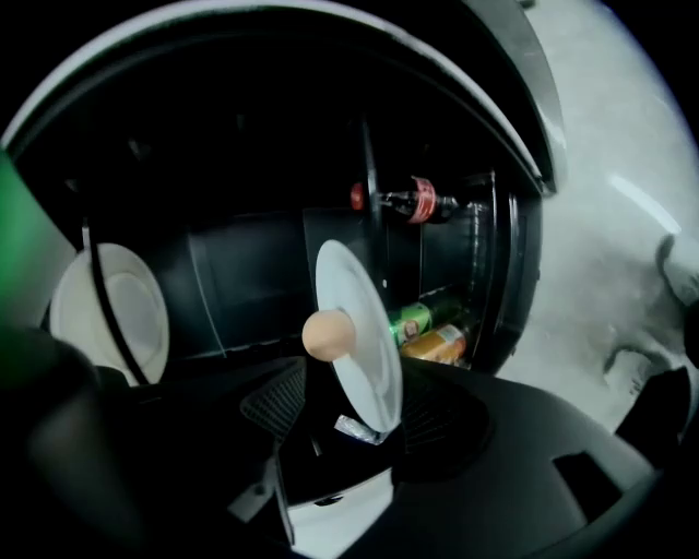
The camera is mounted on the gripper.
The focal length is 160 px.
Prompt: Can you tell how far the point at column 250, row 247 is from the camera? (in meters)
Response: 0.251 m

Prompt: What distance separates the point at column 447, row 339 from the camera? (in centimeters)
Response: 22.8 cm

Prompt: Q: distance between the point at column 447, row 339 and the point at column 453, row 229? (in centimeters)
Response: 24.1 cm

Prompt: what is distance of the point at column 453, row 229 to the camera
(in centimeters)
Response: 32.7 cm

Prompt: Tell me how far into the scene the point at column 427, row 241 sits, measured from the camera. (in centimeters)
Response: 30.9 cm

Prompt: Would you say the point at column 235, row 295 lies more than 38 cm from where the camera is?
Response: Nope

